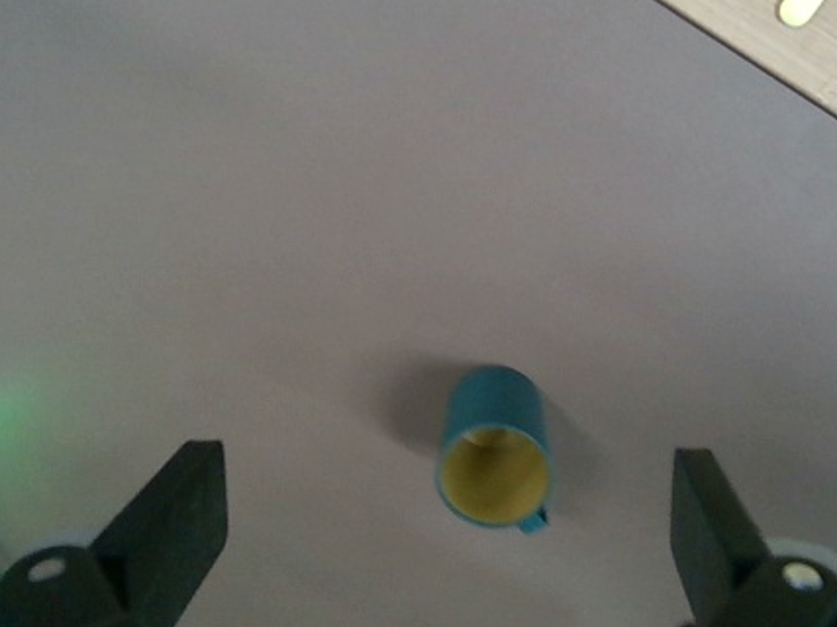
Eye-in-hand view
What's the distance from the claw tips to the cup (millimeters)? 438 mm.
